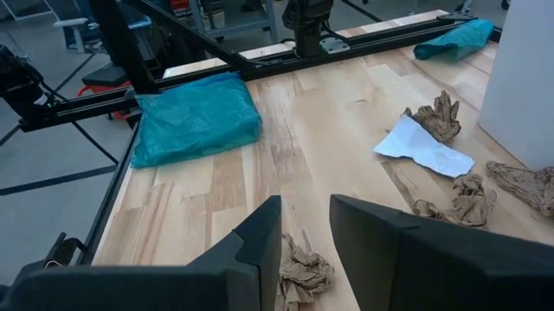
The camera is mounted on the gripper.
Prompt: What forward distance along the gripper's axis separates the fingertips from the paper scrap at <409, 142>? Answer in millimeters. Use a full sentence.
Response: The forward distance from the fingertips along the approach axis to the paper scrap at <409, 142> is 252mm.

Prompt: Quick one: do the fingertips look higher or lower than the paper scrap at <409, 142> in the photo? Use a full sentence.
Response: The fingertips are lower in the photo.

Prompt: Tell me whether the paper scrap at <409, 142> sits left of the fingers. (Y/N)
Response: N

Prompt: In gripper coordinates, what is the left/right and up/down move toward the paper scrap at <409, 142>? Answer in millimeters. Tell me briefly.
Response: Move the gripper 159mm to the right and 53mm down.

